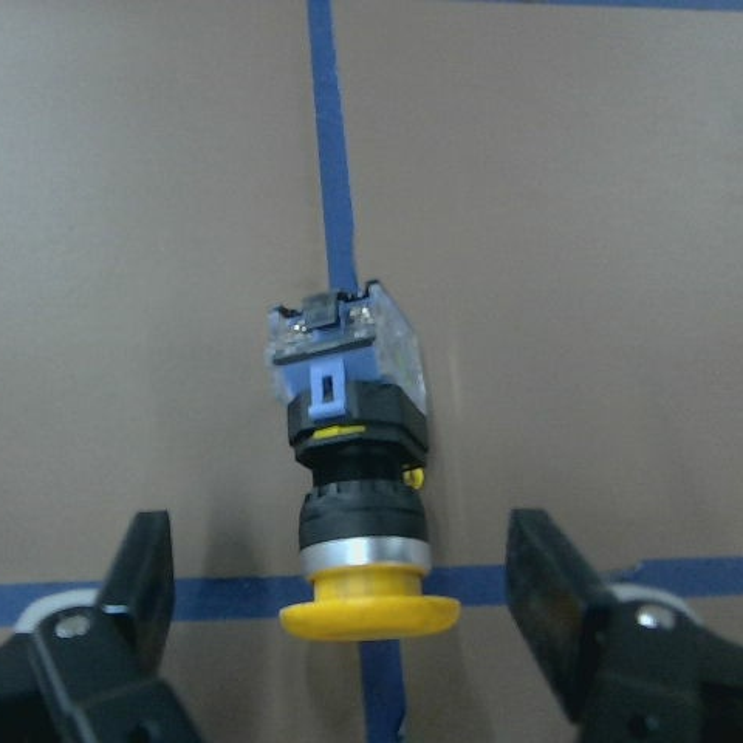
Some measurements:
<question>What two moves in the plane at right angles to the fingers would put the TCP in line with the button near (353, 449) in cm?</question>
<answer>0.3 right / 1.9 up</answer>
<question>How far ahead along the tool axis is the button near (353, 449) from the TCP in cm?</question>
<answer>0.9</answer>
